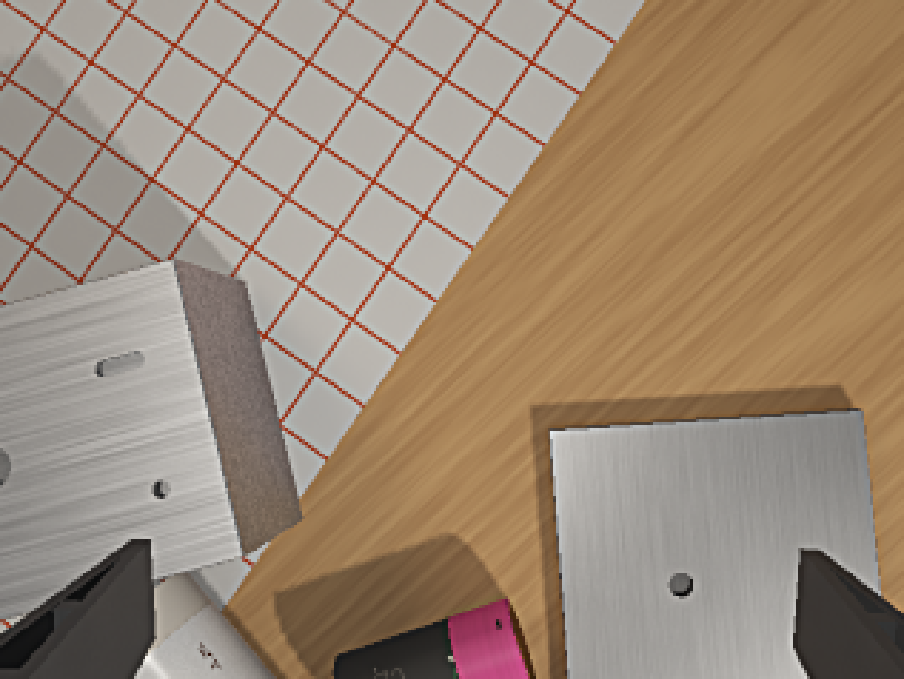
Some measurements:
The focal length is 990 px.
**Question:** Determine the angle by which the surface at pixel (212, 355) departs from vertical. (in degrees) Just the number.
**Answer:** 0

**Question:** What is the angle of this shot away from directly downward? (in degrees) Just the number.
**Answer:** 5

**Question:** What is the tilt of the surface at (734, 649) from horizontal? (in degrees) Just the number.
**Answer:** 0

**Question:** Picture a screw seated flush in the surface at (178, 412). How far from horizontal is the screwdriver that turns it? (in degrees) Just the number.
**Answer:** 90

